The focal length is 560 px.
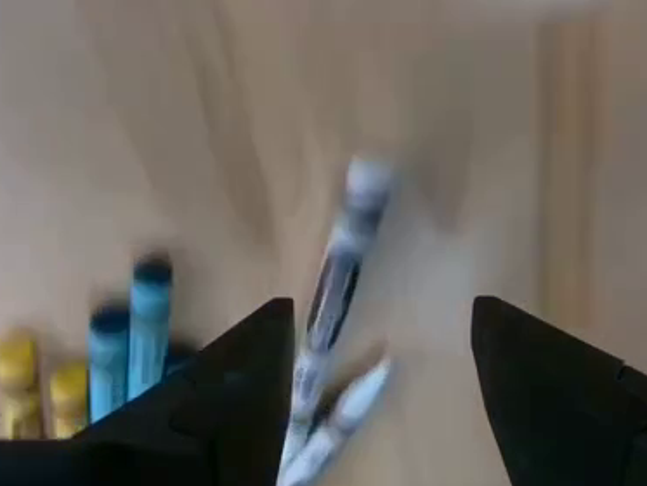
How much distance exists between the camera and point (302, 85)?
10.0cm

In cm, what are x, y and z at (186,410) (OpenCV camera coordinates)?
(-1.5, 1.9, 6.4)

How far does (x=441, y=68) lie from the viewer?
0.319 feet

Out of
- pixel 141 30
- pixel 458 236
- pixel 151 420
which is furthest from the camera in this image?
pixel 458 236

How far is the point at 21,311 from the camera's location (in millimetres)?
130

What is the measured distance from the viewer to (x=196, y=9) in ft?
0.305

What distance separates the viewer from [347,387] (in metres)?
0.141

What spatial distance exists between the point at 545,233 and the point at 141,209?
83 mm

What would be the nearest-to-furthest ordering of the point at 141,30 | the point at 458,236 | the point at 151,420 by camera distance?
the point at 151,420 < the point at 141,30 < the point at 458,236

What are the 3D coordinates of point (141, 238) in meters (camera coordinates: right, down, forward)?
(-0.038, -0.001, 0.118)

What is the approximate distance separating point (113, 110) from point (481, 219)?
0.074 metres

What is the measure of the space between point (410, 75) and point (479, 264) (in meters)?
0.044

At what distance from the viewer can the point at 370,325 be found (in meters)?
0.130

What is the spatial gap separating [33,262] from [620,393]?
11.4cm

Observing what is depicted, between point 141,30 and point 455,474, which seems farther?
point 455,474

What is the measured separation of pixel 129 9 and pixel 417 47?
0.049m

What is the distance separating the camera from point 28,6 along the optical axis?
9.3 centimetres

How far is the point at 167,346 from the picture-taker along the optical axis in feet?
0.433

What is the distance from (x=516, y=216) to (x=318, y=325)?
0.157 ft

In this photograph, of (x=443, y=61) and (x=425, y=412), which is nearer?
(x=443, y=61)

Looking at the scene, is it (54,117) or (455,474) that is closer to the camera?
(54,117)

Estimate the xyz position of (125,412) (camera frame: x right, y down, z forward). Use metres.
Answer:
(-0.022, 0.019, 0.064)

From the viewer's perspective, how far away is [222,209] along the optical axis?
0.114 metres
